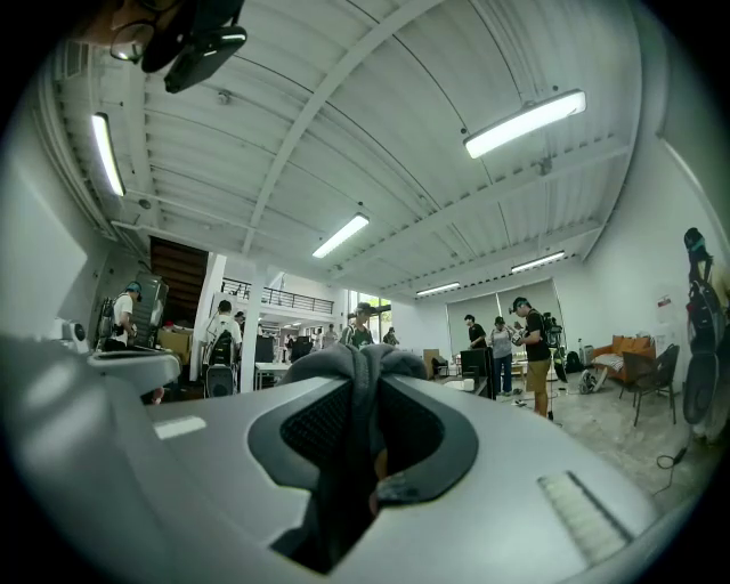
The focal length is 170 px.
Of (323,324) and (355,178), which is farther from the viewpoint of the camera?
(323,324)

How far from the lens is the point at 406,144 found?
131.6 cm

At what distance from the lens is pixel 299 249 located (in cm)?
307.1

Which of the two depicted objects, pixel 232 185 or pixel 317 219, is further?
pixel 317 219

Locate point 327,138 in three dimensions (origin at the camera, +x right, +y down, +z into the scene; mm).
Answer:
(-362, -1370, 1251)

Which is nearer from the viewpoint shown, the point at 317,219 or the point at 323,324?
the point at 317,219

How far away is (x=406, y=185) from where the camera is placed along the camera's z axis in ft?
5.857

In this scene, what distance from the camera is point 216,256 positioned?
2778 millimetres

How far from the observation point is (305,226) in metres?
2.463

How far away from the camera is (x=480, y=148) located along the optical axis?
0.985m

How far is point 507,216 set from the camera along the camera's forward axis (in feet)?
6.745

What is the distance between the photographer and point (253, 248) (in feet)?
9.435

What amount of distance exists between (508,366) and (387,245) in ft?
10.668

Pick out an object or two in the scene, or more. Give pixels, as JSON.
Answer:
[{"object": "cloth", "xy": [358, 383]}]

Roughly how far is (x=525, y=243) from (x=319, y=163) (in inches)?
144.00

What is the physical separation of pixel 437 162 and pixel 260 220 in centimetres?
246.4

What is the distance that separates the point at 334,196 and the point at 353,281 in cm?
250.7

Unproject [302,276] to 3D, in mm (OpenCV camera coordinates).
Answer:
(-1384, -273, 3534)
